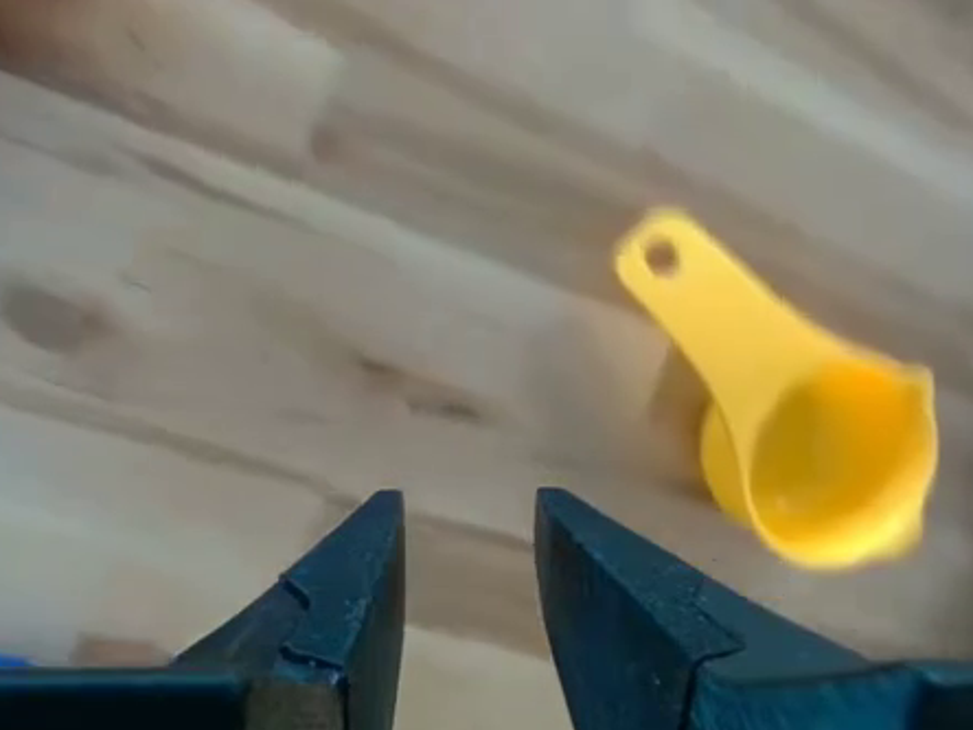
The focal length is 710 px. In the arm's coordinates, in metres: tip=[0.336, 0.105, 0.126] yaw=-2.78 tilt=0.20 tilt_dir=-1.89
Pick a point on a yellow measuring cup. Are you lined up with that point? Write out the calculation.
Yellow measuring cup: pixel (818, 439)
Going straight down, the gripper lands at: (391, 370)
Offset right in the image ≈ 0.150 m
Offset up in the image ≈ -0.025 m
Image right, in the arm's axes = (cos(yaw), sin(yaw)) = (cos(-2.78), sin(-2.78)) = (-0.935, -0.354)
Image up, in the arm's axes = (-sin(yaw), cos(yaw)) = (0.354, -0.935)
Move = offset right × image right + offset up × image up = 0.150 × (-0.935, -0.354) + (-0.025) × (0.354, -0.935) = (-0.149, -0.030) m
Goal = tip + move = (0.336, 0.105) + (-0.149, -0.030) = (0.187, 0.075) m
Length of the move = √((-0.149)² + (-0.030)²) = 0.152 m
Lined up (within 0.02 m)? 0.152 ≥ 0.02, so no
